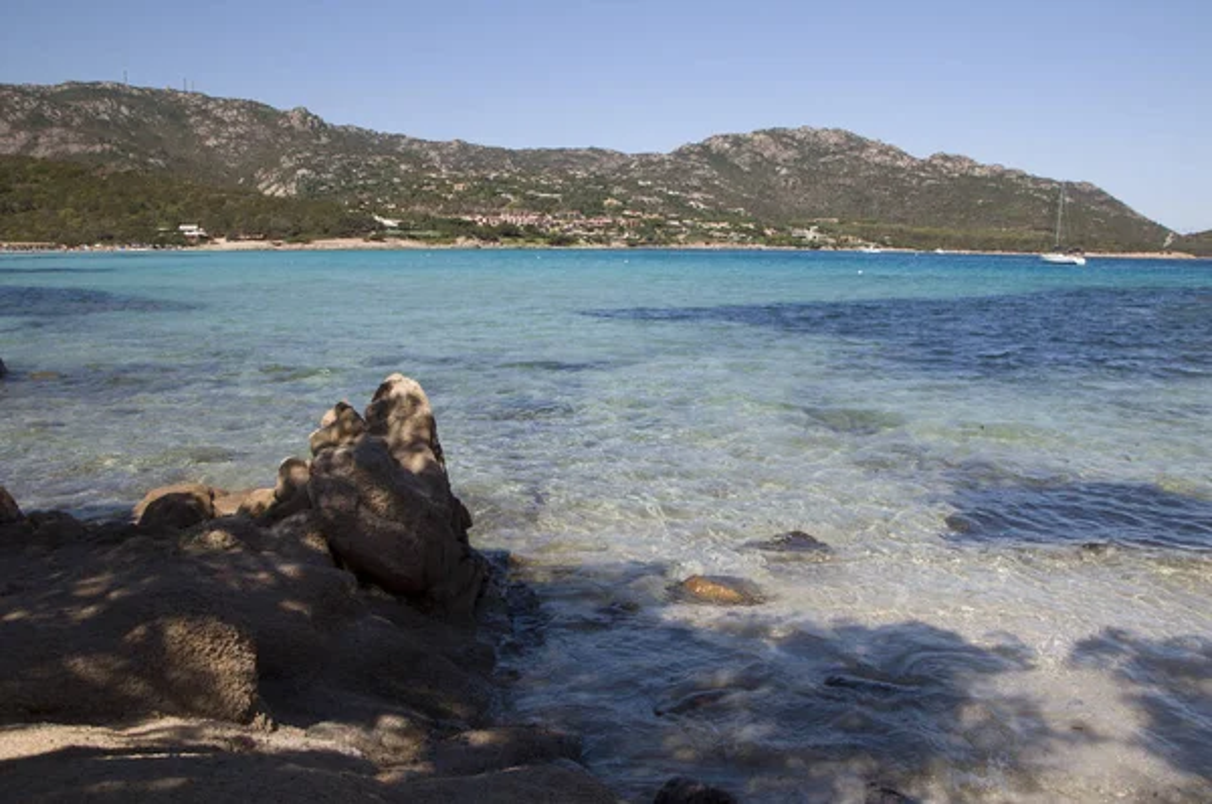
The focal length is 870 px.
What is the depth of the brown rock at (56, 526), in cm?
567.2
